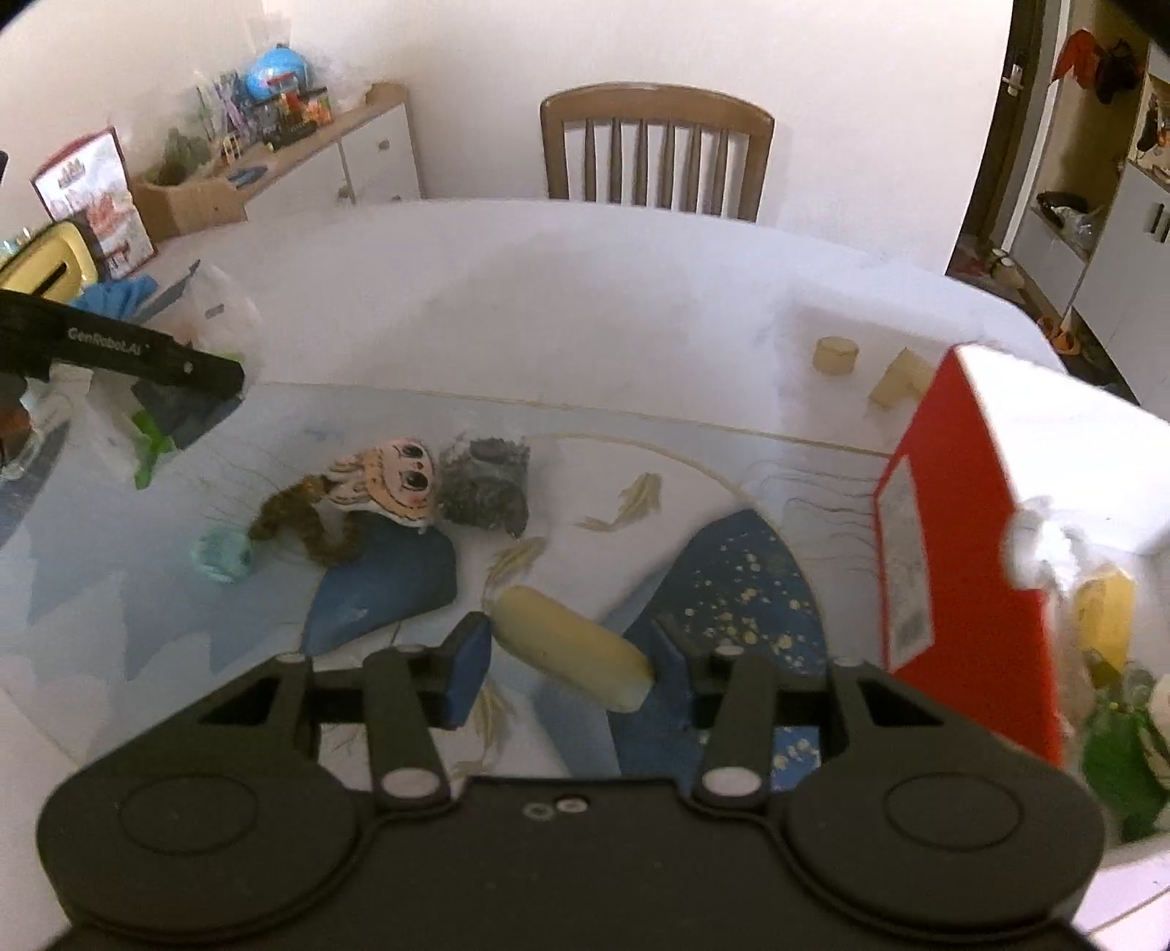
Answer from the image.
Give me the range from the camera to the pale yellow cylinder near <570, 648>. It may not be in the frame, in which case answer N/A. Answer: 13 centimeters
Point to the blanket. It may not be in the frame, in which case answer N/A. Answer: N/A
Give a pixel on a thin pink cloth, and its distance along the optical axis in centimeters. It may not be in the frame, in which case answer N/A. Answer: N/A
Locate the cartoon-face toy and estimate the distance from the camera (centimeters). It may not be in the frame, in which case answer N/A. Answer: <394, 478>, 26 centimeters
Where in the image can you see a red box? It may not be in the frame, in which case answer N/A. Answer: <966, 527>
